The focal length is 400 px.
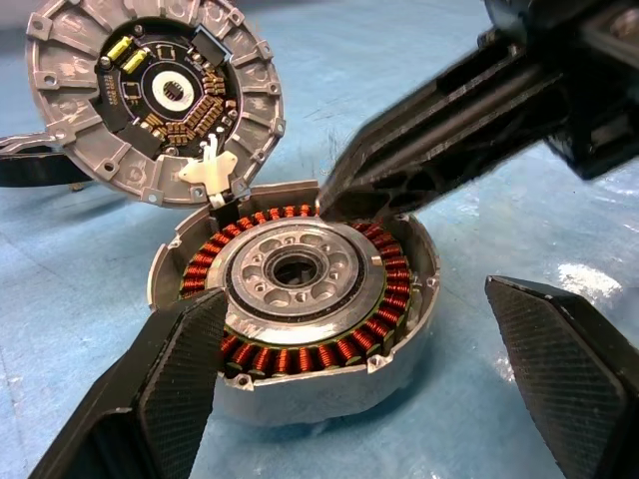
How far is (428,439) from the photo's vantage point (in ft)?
0.413

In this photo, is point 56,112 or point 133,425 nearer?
point 133,425

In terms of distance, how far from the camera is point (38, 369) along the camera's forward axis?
14.5 centimetres

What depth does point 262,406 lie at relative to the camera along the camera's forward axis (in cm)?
10.5

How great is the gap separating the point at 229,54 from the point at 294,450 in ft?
0.510

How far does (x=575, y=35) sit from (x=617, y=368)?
7.0cm

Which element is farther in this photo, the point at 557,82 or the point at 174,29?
the point at 174,29

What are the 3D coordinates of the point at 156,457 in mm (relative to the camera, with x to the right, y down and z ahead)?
(-27, 35, 63)

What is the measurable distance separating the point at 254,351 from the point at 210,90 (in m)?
0.110

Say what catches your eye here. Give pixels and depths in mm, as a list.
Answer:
- motor housing (294, 308): 122 mm

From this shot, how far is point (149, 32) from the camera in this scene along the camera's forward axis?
0.149 meters

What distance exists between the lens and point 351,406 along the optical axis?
0.114 meters

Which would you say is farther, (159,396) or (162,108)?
(162,108)

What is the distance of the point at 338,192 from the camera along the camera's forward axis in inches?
4.51

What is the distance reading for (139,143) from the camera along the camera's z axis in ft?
0.480

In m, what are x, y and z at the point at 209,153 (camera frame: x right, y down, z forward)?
(-0.045, -0.037, 0.158)

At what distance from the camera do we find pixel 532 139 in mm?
100

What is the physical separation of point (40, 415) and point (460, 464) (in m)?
0.140
